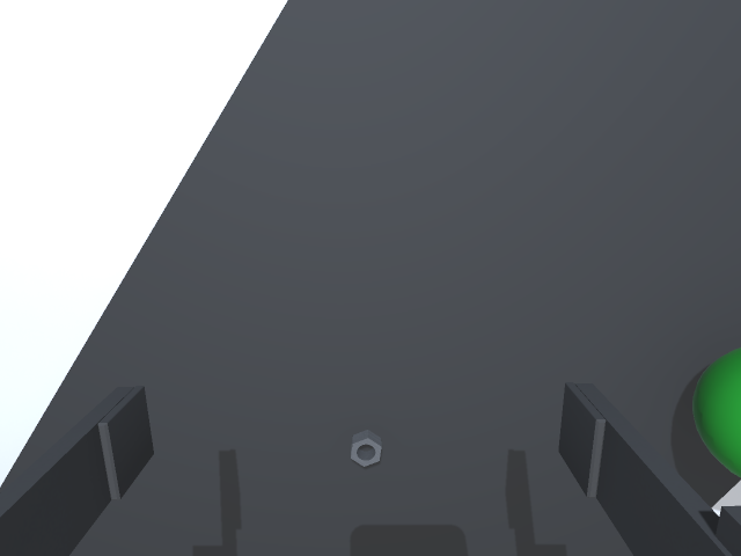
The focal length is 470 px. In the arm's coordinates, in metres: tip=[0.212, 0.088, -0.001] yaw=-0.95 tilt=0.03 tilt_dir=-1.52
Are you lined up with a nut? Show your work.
Nut: at (366, 455)
Where the gripper would land: (356, 317)
Gap right in the picture ≈ 0.003 m
Gap up in the picture ≈ -0.065 m
Picture right, in the arm's axes = (cos(yaw), sin(yaw)) = (cos(-0.95), sin(-0.95)) = (0.582, -0.813)
Picture up, in the arm's axes = (-sin(yaw), cos(yaw)) = (0.813, 0.582)
Move = gap right · picture right + gap up · picture up = 0.003 · (0.582, -0.813) + (-0.065) · (0.813, 0.582) = (-0.051, -0.040) m
New position = tip + move = (0.212, 0.088) + (-0.051, -0.040) = (0.161, 0.048) m
Distance to move = √((-0.051)² + (-0.040)²) = 0.065 m
Lined up (within 0.02 m)? 0.065 ≥ 0.02, so no
